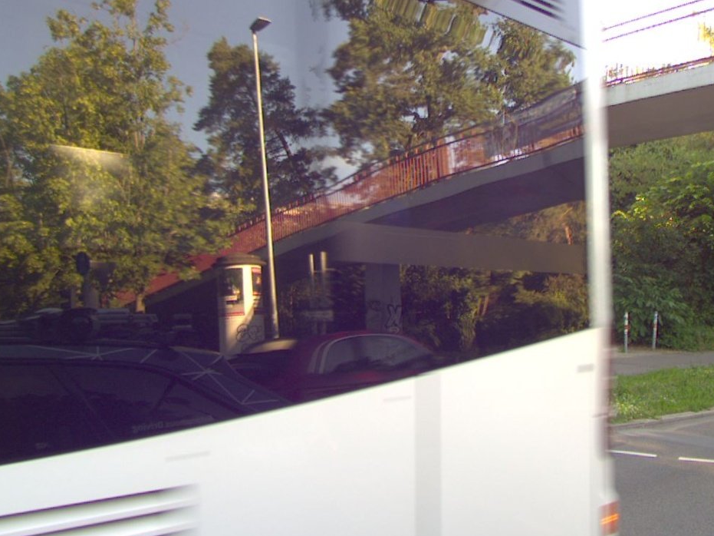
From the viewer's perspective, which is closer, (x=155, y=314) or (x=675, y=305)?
(x=155, y=314)

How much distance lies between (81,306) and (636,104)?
2.33m

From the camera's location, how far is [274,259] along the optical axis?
1794 mm

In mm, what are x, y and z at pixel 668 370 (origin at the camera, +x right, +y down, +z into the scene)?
(5639, 1793, 13767)

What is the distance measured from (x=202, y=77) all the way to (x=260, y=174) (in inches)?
11.2

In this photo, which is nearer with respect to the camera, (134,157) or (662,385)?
(134,157)

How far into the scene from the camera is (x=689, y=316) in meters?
20.5

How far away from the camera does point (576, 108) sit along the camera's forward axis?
10.2 feet

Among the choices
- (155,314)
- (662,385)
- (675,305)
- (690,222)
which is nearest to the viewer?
(155,314)

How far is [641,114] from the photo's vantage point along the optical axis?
286 cm

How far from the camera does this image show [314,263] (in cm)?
189

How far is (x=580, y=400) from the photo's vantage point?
9690 mm

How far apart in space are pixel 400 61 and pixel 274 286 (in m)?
0.70

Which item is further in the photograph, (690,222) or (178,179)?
(690,222)

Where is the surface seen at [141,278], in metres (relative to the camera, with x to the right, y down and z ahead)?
(-0.46, 0.02, 1.60)

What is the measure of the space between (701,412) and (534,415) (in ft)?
9.46

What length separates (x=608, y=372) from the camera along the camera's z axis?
539 inches

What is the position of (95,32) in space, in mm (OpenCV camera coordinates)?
(-529, -455, 1550)

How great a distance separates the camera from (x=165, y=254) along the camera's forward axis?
1.62 m

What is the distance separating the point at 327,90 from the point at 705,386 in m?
10.6

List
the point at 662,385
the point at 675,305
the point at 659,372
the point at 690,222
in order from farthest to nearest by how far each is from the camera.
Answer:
the point at 690,222 → the point at 675,305 → the point at 659,372 → the point at 662,385

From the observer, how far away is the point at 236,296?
173cm

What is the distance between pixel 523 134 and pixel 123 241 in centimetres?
1837
